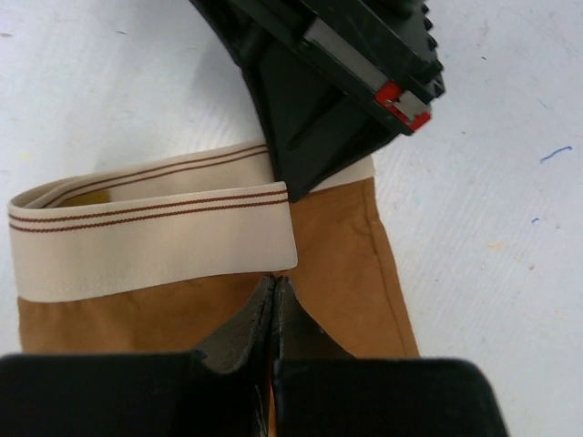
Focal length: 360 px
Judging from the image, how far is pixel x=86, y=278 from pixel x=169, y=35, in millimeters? 130 mm
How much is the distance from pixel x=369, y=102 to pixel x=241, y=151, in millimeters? 94 mm
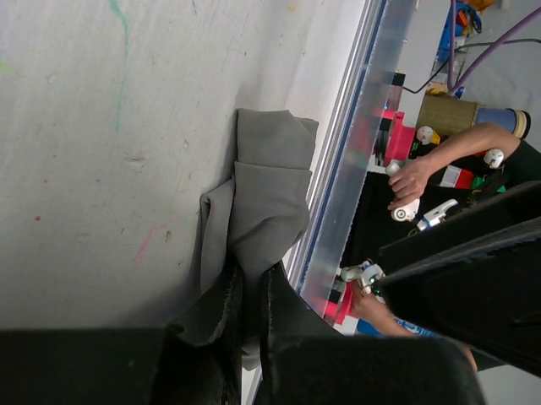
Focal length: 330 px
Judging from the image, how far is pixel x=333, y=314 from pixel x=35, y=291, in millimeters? 821 mm
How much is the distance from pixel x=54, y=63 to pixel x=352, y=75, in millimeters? 289 mm
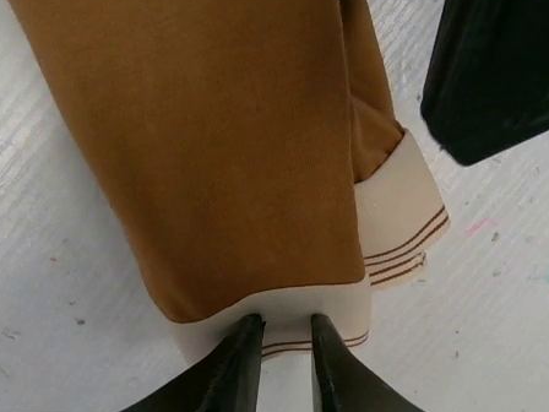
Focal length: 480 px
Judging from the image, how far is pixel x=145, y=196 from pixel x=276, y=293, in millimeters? 44 mm
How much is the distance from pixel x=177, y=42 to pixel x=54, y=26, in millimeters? 26 mm
